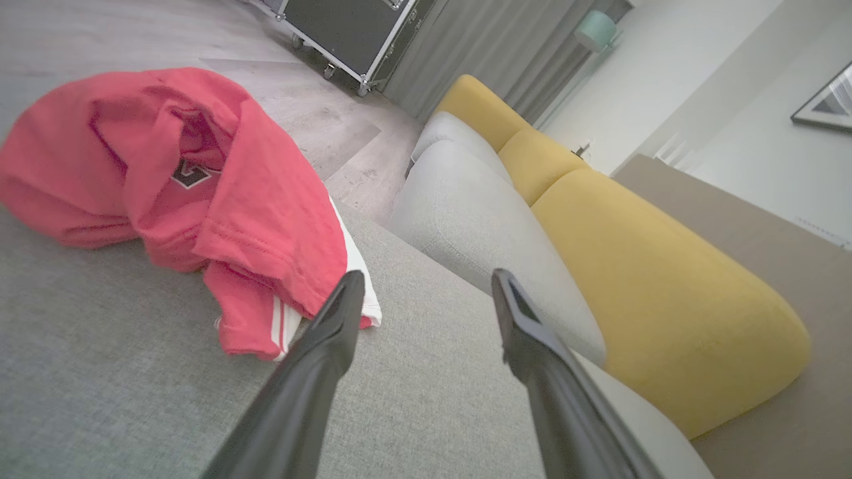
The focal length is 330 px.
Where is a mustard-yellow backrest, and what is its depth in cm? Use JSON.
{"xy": [708, 341], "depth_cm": 67.1}
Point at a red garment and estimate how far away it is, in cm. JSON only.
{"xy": [146, 154], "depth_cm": 13.8}
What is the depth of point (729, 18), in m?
1.623
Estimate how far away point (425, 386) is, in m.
0.251
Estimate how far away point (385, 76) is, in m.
2.775
